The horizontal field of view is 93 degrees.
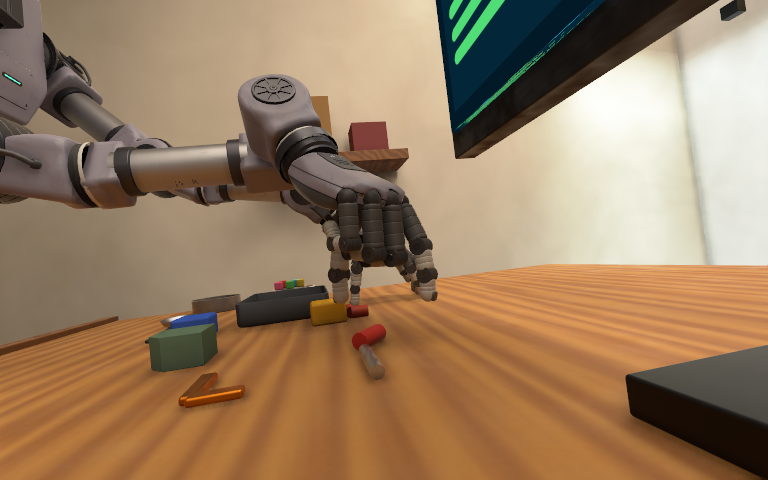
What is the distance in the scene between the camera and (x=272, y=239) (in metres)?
1.469

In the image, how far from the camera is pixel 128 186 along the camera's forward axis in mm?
395

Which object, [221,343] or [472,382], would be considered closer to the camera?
[472,382]

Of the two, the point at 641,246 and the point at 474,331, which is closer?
the point at 474,331

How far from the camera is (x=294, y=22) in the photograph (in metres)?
1.540

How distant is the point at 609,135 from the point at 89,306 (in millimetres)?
2382

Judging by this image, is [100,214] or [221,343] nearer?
[221,343]

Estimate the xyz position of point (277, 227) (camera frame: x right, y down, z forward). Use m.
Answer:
(-0.433, -0.051, 1.475)

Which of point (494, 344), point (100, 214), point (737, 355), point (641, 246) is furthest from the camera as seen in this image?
point (641, 246)

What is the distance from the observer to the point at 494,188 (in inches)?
65.88

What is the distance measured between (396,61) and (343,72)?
9.71 inches

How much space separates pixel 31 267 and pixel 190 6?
1157mm

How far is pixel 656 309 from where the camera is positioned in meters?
0.339

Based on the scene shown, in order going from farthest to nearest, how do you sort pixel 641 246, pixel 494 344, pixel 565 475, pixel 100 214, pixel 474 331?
pixel 641 246, pixel 100 214, pixel 474 331, pixel 494 344, pixel 565 475

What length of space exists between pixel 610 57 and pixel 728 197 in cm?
213.8

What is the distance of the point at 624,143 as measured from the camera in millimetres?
1828

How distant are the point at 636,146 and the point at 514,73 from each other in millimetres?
1928

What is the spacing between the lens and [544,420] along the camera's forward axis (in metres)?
0.159

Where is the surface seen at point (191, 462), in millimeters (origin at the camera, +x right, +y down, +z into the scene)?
(-83, 96, 157)

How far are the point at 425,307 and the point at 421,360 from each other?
9.53 inches

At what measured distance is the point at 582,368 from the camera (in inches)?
8.42

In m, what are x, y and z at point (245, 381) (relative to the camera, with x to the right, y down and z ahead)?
(-0.100, 0.102, 0.262)

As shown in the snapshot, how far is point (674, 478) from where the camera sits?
0.114 m
